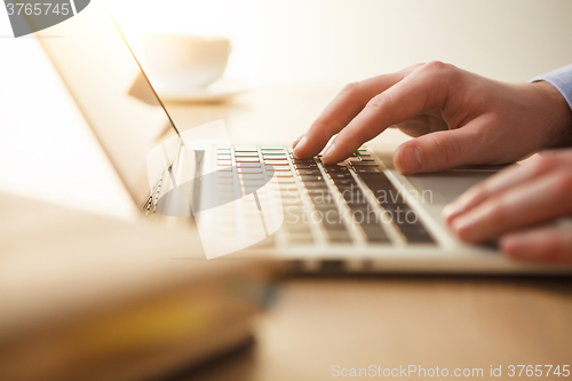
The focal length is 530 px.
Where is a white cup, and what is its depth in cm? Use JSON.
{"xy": [184, 60], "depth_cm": 56.6}
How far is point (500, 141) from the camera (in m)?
0.350
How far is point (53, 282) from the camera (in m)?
0.164
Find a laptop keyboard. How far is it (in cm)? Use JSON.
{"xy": [328, 198], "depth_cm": 27.5}
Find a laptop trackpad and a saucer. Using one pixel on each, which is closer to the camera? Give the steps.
Laptop trackpad: at (447, 183), depth ~ 31.0 cm
Saucer: at (201, 93), depth ~ 60.2 cm
Depths: 31.0 < 60.2
Answer: laptop trackpad
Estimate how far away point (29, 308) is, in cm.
15.8
